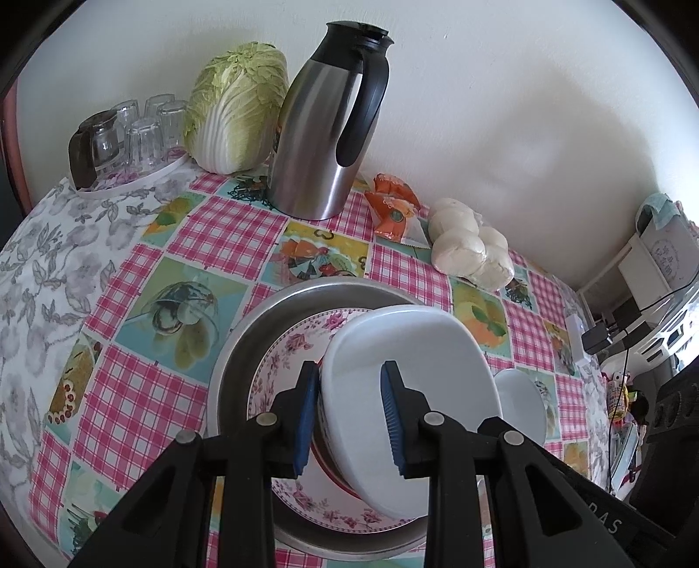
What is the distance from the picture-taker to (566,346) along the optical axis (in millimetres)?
422

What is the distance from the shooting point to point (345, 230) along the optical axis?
14.84 inches

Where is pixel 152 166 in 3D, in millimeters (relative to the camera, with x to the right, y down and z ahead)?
(-316, -216, 307)

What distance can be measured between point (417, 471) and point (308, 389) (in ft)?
0.165

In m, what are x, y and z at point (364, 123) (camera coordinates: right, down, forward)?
(0.015, -0.169, 0.216)

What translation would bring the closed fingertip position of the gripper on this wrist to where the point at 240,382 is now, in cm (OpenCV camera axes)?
(-7.3, 2.2, 3.6)

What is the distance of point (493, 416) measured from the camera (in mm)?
137

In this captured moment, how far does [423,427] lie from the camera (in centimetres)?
7.5

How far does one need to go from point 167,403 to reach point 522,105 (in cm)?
67.4

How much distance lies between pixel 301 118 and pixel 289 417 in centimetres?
30.8

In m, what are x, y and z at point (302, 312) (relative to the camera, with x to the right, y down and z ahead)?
(-0.037, 0.010, 0.213)

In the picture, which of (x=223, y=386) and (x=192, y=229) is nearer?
(x=223, y=386)

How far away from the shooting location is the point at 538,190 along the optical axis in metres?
0.446

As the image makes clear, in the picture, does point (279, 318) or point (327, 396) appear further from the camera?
point (279, 318)

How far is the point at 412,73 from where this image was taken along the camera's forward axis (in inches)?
12.79

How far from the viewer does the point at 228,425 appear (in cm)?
14.6

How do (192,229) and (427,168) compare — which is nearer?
(192,229)

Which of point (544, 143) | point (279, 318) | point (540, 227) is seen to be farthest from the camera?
point (540, 227)

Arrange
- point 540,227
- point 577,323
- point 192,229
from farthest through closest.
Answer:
point 540,227 > point 577,323 > point 192,229

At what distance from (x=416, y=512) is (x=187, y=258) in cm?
31.4

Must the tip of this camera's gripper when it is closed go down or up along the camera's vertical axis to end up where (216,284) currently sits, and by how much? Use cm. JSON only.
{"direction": "up", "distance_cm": 5.2}

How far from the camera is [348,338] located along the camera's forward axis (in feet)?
0.432

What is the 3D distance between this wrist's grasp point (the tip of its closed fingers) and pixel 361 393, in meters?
0.029

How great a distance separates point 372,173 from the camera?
49.0 centimetres

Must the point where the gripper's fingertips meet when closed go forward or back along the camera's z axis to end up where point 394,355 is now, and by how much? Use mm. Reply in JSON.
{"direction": "forward", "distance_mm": 36}

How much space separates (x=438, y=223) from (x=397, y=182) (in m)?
0.100

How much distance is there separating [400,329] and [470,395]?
0.211 ft
